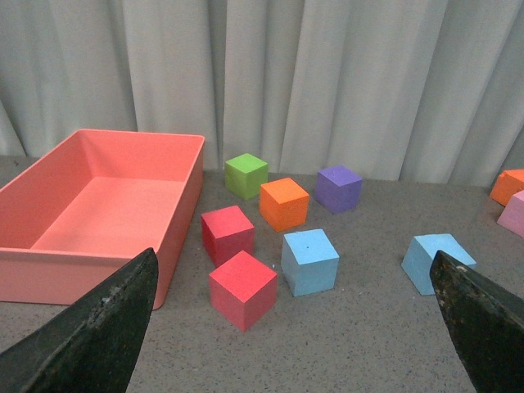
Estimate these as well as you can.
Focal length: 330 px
Toward the purple cube located at x=337, y=190: must the resting block located at x=228, y=231 shift left or right in the frame?
[A] right
[B] left
-> [A] right
Is the purple cube located at x=337, y=190 narrow enough to fit between fingers that open to 0.04 meters?
[A] No
[B] Yes
-> [A] No
